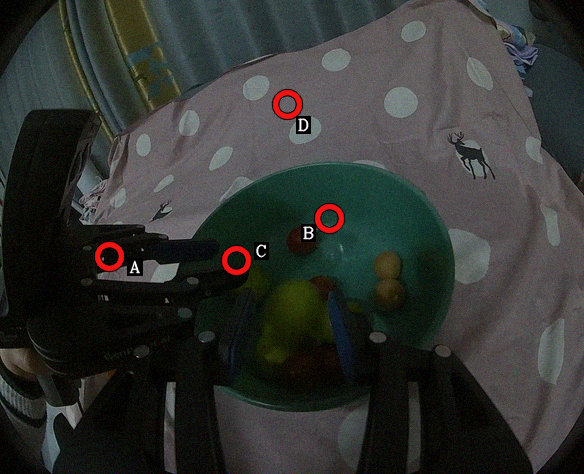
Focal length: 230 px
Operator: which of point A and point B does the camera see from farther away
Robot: point B
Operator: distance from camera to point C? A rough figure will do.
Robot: 0.23 metres
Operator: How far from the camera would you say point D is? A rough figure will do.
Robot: 0.44 metres
